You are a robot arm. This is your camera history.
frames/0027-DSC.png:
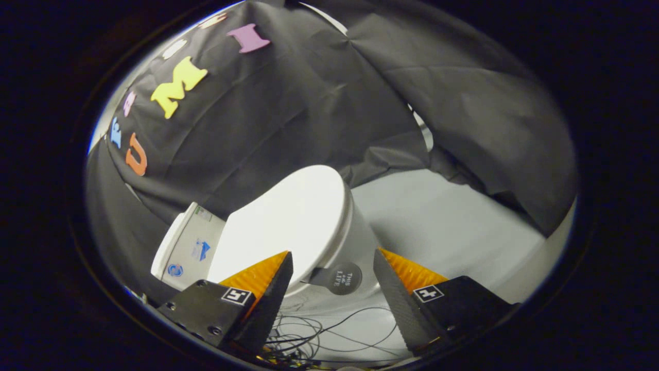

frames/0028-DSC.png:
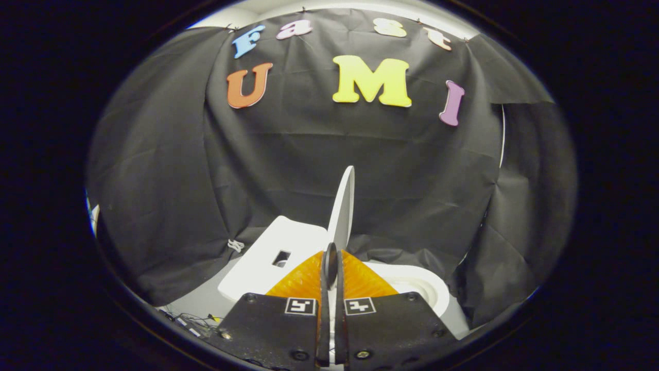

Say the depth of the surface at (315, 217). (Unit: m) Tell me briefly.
1.003m, roughly.
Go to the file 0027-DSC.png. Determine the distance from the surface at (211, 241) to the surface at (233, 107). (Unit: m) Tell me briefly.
approx 0.607m
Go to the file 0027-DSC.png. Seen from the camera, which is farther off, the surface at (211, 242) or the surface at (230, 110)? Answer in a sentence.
It would be the surface at (230, 110).
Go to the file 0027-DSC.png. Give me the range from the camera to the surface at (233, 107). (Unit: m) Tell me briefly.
0.528m or so.
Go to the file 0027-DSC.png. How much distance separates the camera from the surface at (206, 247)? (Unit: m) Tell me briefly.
Depth: 0.372m.
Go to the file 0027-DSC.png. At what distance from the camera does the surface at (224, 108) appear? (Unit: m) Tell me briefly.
Looks like 0.520m.
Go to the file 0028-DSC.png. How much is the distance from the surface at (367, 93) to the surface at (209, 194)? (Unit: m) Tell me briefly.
Around 1.290m.
